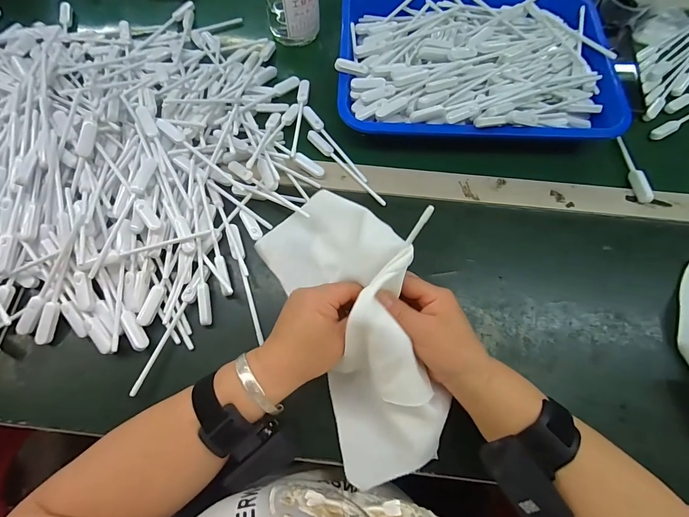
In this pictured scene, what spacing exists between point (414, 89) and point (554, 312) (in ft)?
1.018

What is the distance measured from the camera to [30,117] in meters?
0.385

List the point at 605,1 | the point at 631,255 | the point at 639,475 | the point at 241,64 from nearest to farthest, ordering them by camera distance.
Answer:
the point at 639,475, the point at 631,255, the point at 241,64, the point at 605,1

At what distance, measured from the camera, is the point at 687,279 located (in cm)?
39.2

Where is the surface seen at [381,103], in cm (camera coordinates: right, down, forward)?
(4.7, -19.6, 42.2)

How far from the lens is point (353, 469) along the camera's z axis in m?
0.323

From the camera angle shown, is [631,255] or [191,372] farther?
[631,255]

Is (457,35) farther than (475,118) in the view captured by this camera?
Yes

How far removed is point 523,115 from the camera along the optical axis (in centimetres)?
40.9

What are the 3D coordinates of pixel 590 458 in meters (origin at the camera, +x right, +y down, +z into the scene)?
(0.198, 0.160, 0.280)

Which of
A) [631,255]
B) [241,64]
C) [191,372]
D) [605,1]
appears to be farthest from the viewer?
[605,1]

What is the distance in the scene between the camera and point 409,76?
42.2 centimetres

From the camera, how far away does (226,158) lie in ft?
1.407

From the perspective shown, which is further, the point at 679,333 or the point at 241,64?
the point at 241,64

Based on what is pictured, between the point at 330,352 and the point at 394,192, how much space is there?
219 mm

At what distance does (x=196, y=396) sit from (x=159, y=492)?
0.268 feet

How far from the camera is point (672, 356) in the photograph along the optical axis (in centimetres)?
36.6

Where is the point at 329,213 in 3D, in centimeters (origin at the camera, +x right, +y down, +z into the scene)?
(-1.7, -5.2, 38.8)

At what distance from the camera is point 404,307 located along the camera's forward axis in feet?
0.994

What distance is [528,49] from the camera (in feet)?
1.496

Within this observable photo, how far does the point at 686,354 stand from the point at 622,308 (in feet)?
0.219

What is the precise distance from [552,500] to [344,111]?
43.0cm

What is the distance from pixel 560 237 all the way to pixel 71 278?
55.7 cm
